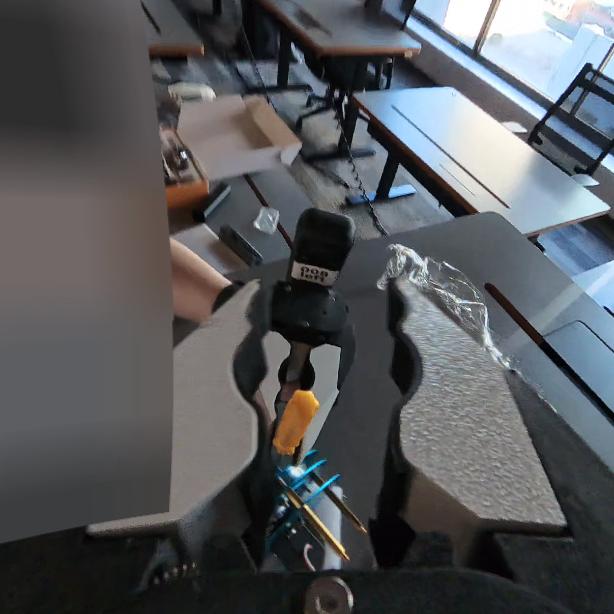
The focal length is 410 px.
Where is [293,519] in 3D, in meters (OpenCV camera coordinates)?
(-0.009, 0.160, 0.305)

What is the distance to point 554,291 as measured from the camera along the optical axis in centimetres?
66.3

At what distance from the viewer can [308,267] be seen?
1.138 ft

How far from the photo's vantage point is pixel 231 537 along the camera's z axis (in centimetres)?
6.1

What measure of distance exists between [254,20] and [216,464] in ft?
14.31

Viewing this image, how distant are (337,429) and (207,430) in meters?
0.40

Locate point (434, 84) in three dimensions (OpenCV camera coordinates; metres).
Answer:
(1.345, -2.316, 4.276)

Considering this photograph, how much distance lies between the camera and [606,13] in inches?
116.74

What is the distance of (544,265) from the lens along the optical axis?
2.317 ft

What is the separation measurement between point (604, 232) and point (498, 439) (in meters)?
3.70

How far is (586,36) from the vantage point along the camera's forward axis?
3.12 metres

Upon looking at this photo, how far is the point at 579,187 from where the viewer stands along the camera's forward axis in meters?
1.96

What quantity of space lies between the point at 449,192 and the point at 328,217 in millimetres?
1667

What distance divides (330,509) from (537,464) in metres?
0.38

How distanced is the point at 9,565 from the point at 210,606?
0.03m

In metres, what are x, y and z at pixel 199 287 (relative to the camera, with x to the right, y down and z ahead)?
(-0.126, -0.022, 0.498)

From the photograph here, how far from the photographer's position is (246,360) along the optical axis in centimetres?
10.1

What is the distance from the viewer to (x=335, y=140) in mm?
3203
